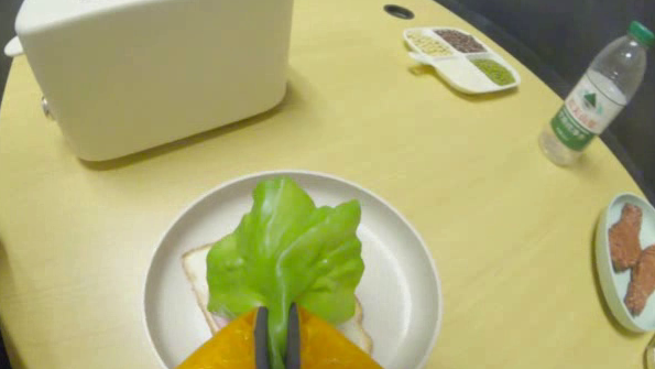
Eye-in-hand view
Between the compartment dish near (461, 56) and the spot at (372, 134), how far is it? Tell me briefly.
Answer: It comes to 23.8 centimetres.
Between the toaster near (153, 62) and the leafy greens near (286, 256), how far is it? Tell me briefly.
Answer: It comes to 17.8 centimetres.
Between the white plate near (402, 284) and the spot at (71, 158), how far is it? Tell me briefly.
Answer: It comes to 31.8 centimetres.
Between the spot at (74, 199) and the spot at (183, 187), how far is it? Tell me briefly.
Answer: It comes to 10.1 centimetres.
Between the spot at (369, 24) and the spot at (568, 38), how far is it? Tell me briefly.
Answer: It comes to 39.0 centimetres.
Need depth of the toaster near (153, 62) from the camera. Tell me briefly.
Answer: 21.3 centimetres, roughly.
